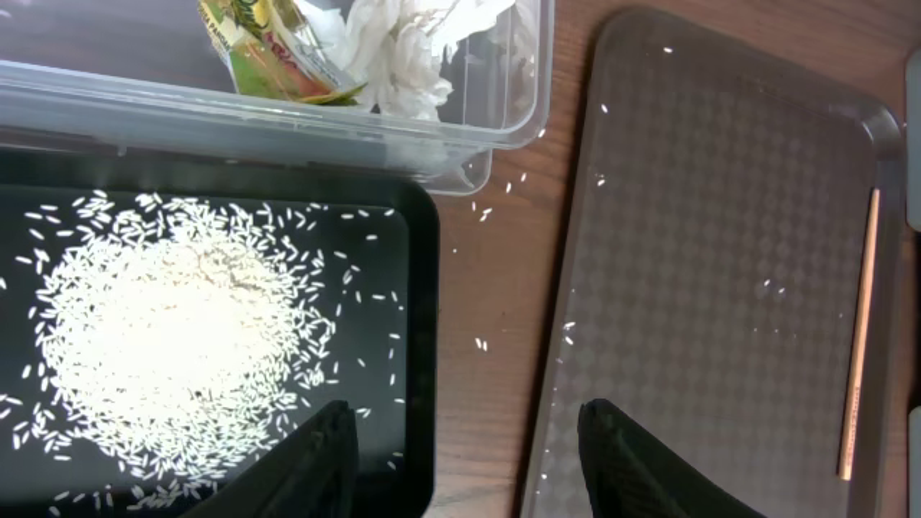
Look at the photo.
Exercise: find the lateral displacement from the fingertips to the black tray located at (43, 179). 21.2 centimeters to the left, approximately.
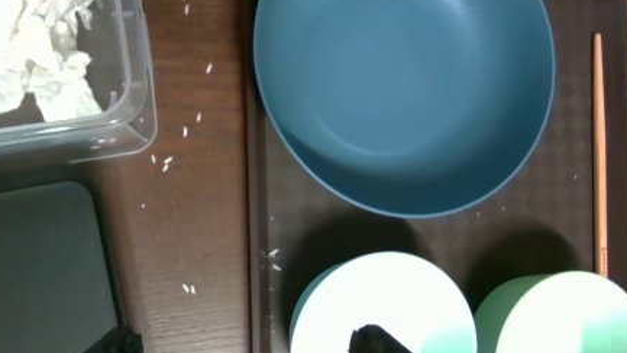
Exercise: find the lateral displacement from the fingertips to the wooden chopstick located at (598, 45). 27.8 centimeters to the right, approximately.
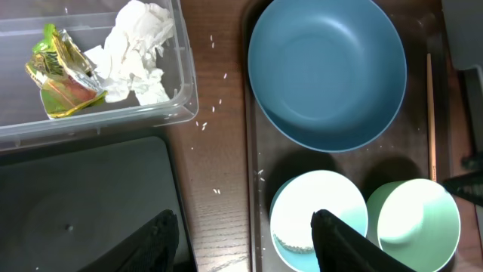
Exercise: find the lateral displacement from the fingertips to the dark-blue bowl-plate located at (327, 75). 11.5 centimeters to the right, approximately.
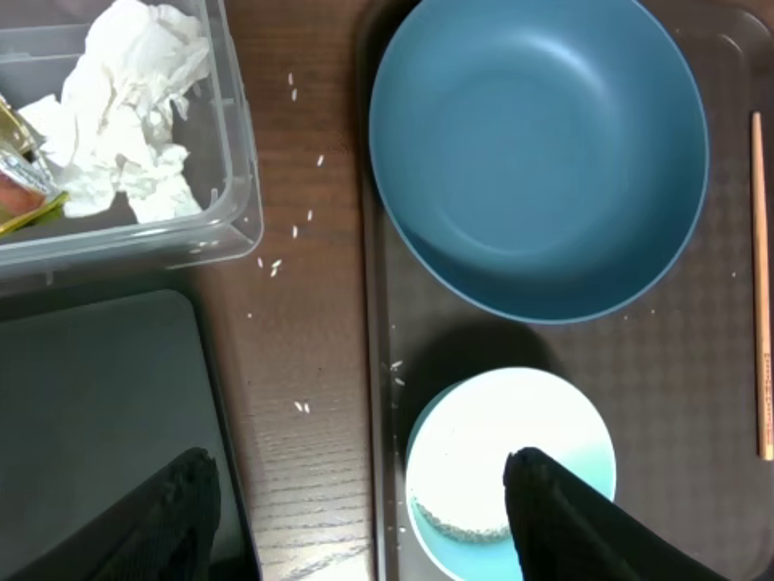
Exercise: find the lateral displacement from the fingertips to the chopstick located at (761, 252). 28.0 centimeters to the right, approximately.
